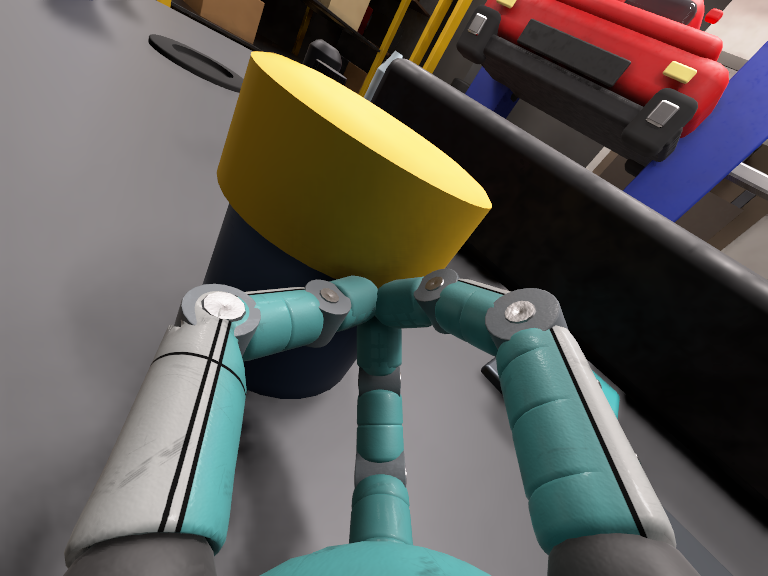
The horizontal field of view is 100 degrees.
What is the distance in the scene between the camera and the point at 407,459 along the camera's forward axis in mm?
201

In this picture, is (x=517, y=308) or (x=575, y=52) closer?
(x=517, y=308)

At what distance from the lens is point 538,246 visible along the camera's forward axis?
1.698 ft

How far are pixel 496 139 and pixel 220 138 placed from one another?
422mm

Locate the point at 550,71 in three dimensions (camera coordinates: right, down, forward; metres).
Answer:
(1.265, -1.645, 2.474)

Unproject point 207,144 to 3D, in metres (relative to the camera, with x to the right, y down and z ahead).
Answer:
(-0.213, -0.174, 0.394)

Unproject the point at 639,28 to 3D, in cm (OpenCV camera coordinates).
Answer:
(170.3, -173.0, 217.1)

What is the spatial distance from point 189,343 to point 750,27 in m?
5.59

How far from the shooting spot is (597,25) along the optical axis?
7.498ft

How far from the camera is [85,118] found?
300 mm

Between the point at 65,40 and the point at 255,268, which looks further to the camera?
the point at 65,40

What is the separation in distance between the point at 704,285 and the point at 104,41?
888 mm

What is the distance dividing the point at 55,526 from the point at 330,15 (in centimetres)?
503.6

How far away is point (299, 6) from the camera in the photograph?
5.18 meters

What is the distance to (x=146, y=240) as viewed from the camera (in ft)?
0.74

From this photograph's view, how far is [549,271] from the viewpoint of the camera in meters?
0.51

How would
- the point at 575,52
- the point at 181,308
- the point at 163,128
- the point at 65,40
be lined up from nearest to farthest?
the point at 181,308, the point at 163,128, the point at 65,40, the point at 575,52

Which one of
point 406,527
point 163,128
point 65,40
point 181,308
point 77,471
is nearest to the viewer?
point 181,308

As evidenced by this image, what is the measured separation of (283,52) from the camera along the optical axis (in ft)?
15.20

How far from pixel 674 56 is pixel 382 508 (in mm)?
3098

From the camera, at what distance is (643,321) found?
44.6 cm

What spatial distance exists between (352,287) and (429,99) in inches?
24.26

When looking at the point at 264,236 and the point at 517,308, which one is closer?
the point at 517,308
